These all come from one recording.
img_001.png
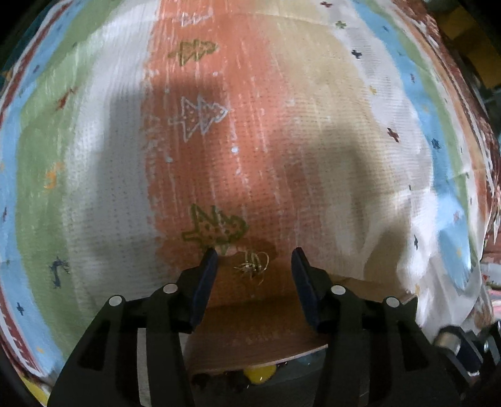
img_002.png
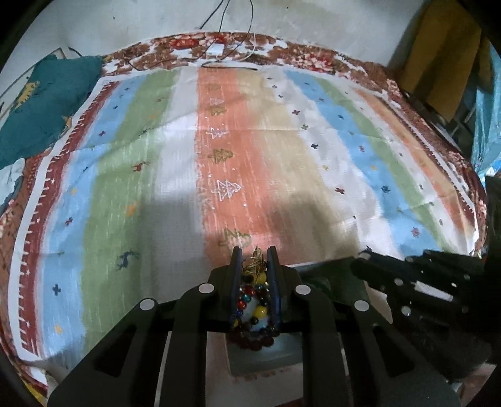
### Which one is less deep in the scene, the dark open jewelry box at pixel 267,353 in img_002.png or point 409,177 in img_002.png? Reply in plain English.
Closer: the dark open jewelry box at pixel 267,353 in img_002.png

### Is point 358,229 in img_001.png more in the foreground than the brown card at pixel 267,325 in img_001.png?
no

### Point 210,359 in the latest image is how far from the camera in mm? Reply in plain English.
Somewhere near 149 millimetres.

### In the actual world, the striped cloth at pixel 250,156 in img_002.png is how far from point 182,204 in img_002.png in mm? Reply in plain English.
Estimated: 140 millimetres.

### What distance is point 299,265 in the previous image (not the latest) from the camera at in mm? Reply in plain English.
Point 299,265 in the previous image (not the latest) sits about 99 millimetres away.

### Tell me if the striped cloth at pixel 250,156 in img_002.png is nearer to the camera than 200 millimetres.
no

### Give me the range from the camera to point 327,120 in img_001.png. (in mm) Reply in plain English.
Approximately 139 millimetres.

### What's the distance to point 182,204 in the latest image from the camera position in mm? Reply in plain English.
Its depth is about 250 millimetres.

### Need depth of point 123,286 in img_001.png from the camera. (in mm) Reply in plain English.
About 101 millimetres.

